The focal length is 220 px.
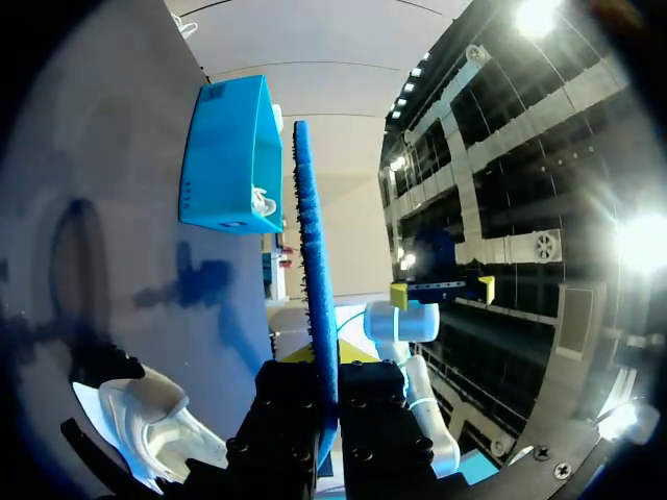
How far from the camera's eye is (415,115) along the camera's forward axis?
4.885m

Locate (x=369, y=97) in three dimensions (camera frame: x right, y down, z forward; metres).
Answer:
(0.382, -1.586, 1.780)

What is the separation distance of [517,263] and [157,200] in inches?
182.84

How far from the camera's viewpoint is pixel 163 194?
25.7 centimetres

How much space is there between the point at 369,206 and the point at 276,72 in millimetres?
1876

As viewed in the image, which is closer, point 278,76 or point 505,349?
point 278,76

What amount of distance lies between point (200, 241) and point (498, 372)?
5573mm

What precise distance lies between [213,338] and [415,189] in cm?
615.5

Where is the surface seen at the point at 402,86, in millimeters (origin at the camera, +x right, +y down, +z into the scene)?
(682, -1607, 1571)

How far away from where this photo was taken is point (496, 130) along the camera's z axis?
271.4cm

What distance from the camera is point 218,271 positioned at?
0.483 meters

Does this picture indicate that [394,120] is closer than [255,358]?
No

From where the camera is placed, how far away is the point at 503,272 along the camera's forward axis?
3404 mm

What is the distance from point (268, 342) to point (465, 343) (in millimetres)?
5297

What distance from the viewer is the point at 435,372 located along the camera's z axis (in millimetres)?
5457

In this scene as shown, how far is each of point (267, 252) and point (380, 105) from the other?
6.227 ft

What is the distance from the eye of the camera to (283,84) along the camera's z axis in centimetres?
153.7

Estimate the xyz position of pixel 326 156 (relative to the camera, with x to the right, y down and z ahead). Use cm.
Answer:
(-5.7, -120.1, 250.5)

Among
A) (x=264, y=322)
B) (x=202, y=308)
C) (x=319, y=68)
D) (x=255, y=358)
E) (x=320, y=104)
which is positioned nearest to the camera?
(x=202, y=308)

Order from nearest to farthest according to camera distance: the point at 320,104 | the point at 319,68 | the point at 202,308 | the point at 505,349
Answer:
the point at 202,308 → the point at 319,68 → the point at 320,104 → the point at 505,349

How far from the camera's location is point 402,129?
5457 mm

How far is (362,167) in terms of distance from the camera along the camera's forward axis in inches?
104.72
